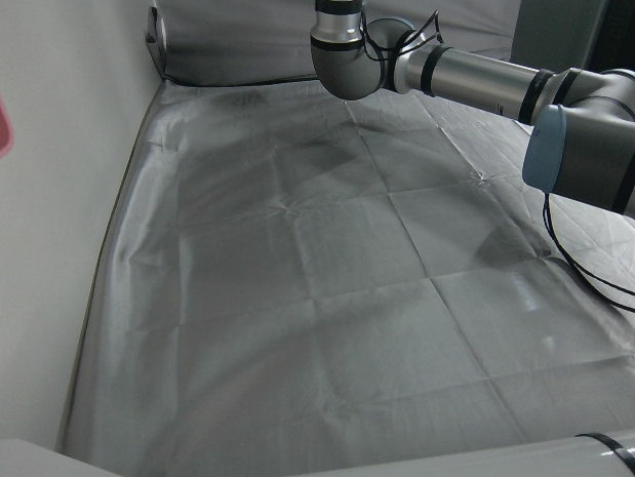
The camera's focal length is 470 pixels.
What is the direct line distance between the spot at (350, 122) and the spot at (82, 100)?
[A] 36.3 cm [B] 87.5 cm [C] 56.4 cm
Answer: C
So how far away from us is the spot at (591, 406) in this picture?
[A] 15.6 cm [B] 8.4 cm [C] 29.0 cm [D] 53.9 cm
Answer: D
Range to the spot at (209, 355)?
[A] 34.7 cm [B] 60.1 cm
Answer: B
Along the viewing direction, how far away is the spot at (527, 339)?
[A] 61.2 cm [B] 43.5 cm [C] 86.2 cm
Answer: A
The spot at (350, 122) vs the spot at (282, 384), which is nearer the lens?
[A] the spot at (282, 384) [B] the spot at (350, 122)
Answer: A
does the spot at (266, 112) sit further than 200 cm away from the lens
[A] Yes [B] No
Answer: B
